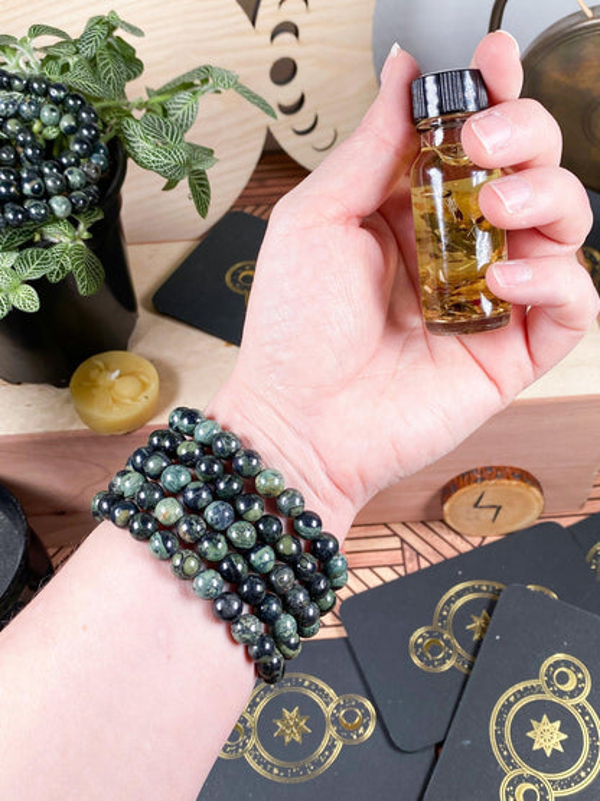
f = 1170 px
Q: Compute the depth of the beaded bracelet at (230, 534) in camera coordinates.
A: 325 mm.
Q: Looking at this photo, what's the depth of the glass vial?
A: 343 mm.
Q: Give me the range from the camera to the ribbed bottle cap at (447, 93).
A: 325 mm.
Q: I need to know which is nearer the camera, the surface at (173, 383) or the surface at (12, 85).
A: The surface at (12, 85).
